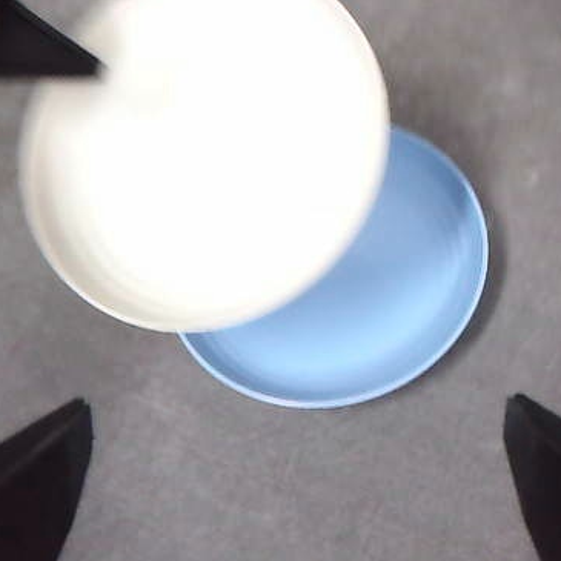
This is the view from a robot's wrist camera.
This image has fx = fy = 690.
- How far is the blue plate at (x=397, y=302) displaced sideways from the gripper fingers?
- right: 6.0 cm
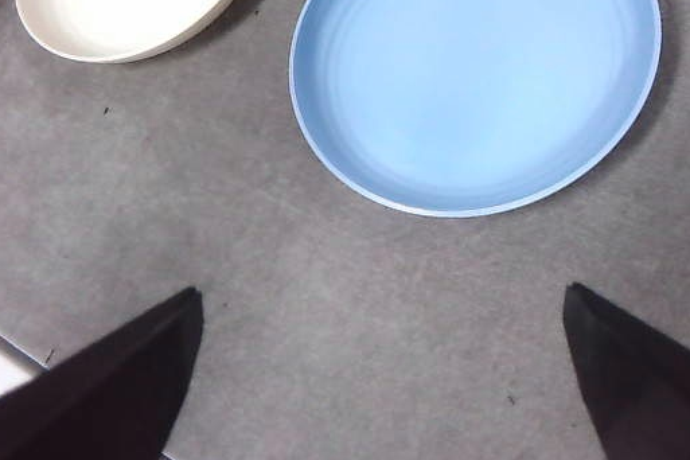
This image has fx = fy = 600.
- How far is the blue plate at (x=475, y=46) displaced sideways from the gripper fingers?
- right: 5.3 cm
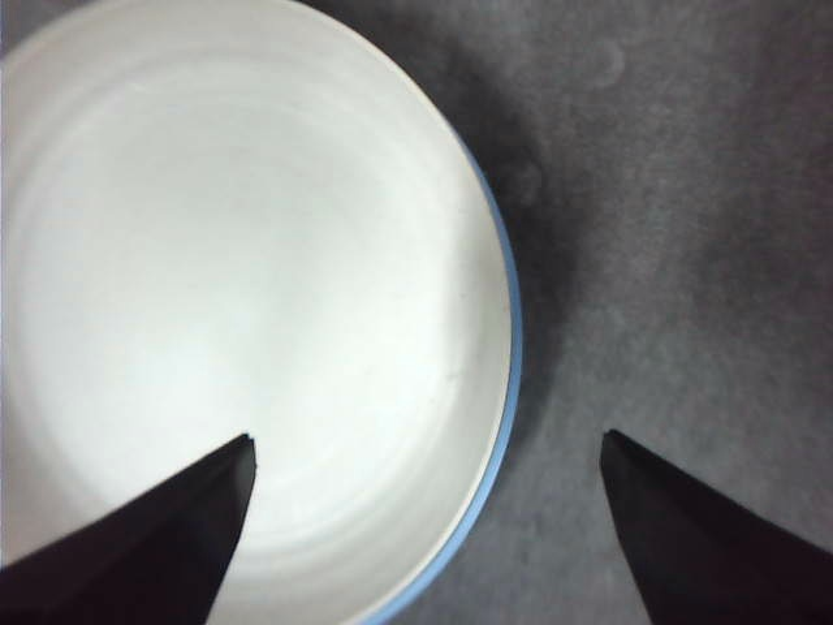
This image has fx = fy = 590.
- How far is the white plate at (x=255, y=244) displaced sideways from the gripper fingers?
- left: 6.2 cm
